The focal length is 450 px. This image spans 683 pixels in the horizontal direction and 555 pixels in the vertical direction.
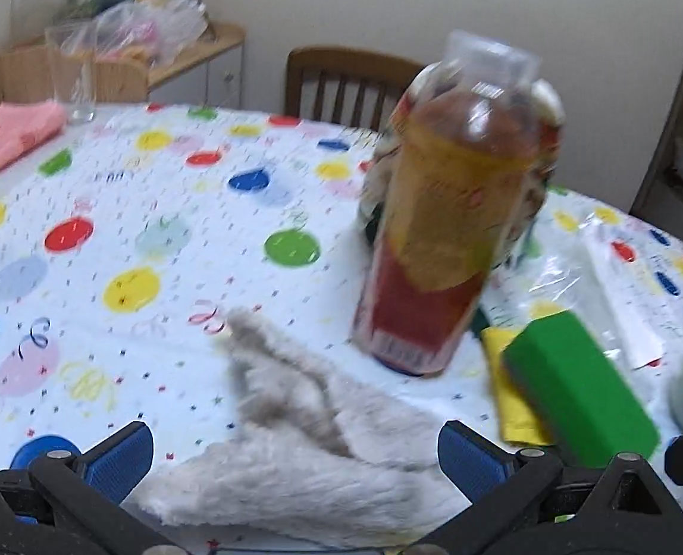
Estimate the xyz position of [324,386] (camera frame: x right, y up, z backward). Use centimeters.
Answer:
(-0.7, -4.7, -18.7)

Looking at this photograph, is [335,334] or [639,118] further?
[639,118]

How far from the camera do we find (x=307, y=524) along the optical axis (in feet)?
0.486

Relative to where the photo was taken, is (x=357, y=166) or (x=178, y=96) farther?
(x=178, y=96)

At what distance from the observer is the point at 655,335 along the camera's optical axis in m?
0.333

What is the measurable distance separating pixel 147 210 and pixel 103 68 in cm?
36.2

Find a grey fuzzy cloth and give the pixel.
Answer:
[301, 458]

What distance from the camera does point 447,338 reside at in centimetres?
23.5

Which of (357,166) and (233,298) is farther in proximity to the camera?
(357,166)

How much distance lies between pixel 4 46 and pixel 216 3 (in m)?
0.581

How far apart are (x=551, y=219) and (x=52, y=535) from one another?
515mm

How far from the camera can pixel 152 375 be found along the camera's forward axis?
0.714 feet

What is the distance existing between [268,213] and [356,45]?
2.847 feet

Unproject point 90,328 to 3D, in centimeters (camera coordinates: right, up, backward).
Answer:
(-14.9, -2.8, -23.4)

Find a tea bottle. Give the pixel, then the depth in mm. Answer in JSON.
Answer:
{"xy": [450, 201], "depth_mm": 193}

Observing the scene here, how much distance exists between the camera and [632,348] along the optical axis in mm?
303

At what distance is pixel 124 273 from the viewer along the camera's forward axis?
27.9 centimetres

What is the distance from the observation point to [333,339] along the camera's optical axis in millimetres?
264

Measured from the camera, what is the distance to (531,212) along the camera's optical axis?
0.271 metres
